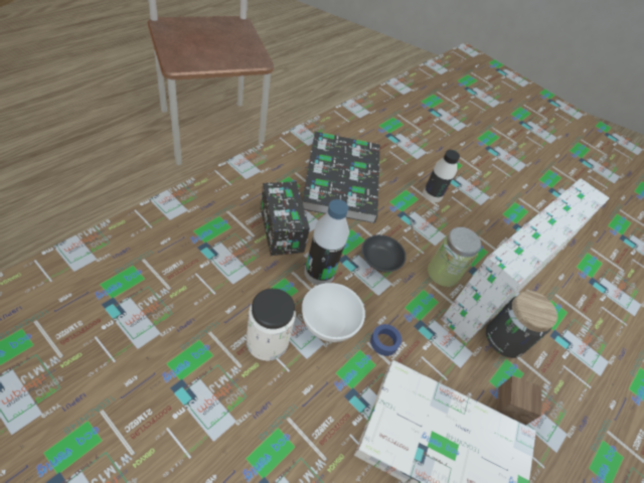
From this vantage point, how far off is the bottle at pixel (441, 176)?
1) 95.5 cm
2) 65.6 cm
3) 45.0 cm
1
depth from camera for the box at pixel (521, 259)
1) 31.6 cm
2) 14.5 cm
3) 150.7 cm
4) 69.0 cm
4
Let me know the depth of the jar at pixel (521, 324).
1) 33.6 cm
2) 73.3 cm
2
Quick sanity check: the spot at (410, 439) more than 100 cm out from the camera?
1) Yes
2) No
2
